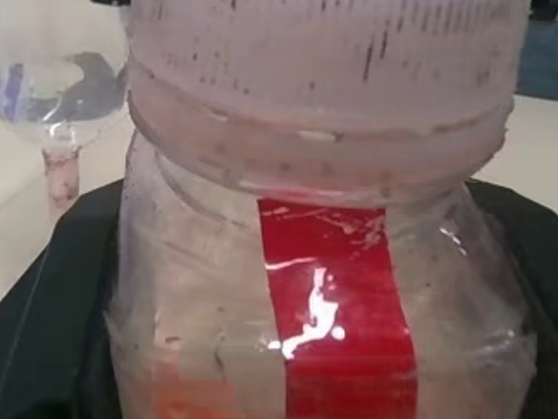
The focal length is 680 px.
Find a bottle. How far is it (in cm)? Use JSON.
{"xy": [396, 364], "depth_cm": 5.7}
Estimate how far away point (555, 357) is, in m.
0.06
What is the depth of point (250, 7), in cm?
5.7
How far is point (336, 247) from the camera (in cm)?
6.1
